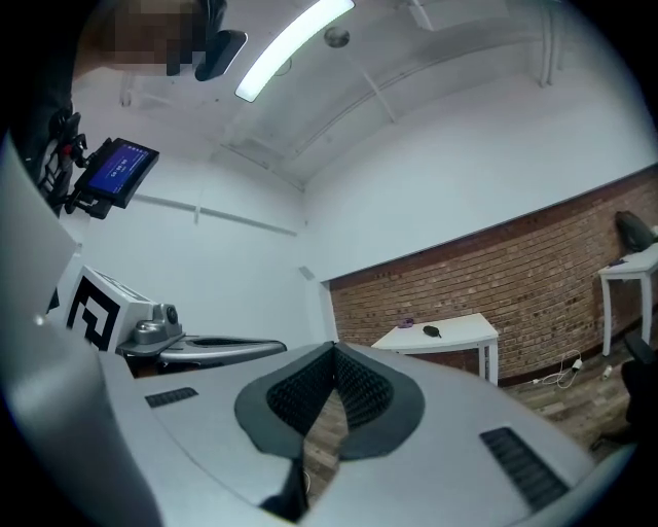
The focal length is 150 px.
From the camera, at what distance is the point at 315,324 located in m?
1.971

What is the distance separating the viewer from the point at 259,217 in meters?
1.787

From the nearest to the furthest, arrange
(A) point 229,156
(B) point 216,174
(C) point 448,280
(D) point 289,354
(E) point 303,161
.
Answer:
1. (D) point 289,354
2. (C) point 448,280
3. (B) point 216,174
4. (A) point 229,156
5. (E) point 303,161

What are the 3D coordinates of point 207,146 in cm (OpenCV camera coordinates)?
(-161.4, -154.8, 135.7)

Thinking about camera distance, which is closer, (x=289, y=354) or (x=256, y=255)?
(x=289, y=354)

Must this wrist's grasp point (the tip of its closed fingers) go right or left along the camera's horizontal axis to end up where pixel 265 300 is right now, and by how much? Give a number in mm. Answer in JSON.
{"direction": "left", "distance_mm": 726}

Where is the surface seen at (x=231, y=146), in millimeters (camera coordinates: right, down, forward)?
(-1414, -1687, 1614)

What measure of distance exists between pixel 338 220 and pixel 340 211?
0.128 metres

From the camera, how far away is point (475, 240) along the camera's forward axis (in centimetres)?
112.1

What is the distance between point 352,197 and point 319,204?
0.585 meters

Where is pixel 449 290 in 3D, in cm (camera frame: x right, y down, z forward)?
(109.4, 22.0, 124.5)

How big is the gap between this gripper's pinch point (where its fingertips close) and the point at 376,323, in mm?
1759

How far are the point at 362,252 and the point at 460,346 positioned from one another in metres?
1.264

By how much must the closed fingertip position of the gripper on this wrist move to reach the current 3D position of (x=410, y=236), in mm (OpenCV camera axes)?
(760, -354, 1289)

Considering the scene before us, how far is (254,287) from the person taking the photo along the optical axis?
1534 mm

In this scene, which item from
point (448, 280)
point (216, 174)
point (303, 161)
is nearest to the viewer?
point (448, 280)

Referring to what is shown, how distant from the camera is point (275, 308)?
1.652m

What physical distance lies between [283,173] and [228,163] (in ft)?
2.838

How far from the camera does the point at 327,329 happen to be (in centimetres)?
194.3

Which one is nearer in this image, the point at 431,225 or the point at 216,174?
the point at 431,225

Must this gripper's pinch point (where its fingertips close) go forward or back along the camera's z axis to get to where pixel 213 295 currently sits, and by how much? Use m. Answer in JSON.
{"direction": "forward", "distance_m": 1.087}

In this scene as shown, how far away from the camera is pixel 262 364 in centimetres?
6.8

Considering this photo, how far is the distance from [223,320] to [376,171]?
7.530 feet

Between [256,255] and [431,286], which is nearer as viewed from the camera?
[431,286]

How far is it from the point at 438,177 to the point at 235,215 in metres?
2.184

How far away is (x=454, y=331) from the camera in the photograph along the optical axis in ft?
2.874

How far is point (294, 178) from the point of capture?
2.379m
